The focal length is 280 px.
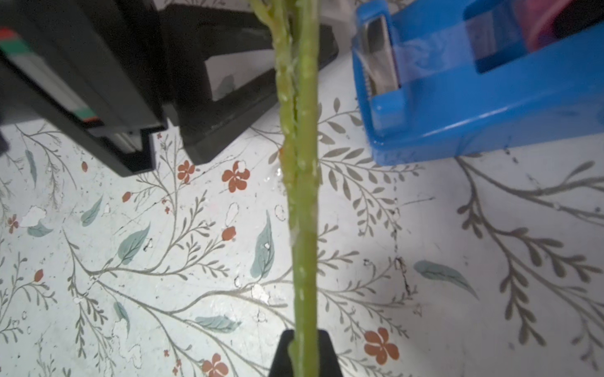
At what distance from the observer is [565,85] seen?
0.07 meters

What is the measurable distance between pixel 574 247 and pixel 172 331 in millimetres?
193

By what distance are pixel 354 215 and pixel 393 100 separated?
0.06 metres

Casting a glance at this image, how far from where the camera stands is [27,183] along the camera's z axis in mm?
227

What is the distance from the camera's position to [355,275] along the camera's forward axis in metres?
0.13

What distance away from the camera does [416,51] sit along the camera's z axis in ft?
0.30

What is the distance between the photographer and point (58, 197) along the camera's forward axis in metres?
0.21

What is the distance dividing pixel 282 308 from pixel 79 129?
0.11 m

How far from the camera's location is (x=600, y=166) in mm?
100

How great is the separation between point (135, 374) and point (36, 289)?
0.11 m

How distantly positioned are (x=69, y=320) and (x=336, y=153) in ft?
0.69

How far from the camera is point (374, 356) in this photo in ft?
0.40

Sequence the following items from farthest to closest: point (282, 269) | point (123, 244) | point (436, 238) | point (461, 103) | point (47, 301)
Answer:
point (47, 301) > point (123, 244) > point (282, 269) > point (436, 238) > point (461, 103)

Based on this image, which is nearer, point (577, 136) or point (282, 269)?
point (577, 136)

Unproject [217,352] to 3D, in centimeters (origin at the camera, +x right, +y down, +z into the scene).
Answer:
(-4.5, 8.2, 15.0)

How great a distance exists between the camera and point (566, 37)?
0.08 meters

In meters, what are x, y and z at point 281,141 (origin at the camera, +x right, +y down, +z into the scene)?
(-0.011, -0.023, 0.148)

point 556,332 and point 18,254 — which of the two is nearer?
point 556,332

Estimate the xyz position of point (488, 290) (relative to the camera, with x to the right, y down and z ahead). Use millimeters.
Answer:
(73, 38, 109)

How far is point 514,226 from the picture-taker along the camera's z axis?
4.23 inches

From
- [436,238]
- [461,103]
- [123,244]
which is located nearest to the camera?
[461,103]

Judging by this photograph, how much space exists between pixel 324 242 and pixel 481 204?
6.9 centimetres

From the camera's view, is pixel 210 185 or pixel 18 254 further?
pixel 18 254
